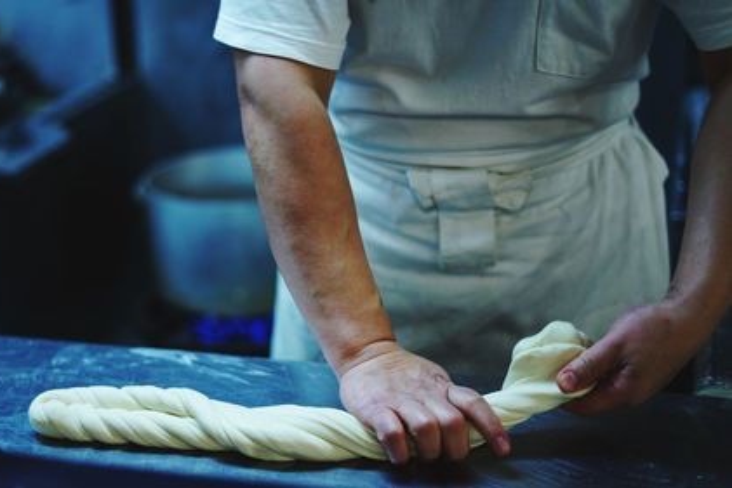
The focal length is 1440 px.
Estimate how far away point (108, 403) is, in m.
1.305
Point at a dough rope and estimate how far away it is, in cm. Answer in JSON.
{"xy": [284, 421], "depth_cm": 126.2}
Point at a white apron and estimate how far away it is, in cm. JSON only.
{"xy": [505, 245], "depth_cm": 158.2}
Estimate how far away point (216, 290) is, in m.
2.504
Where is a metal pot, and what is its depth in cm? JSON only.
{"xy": [209, 233], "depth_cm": 246.6}
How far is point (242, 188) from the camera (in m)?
2.751
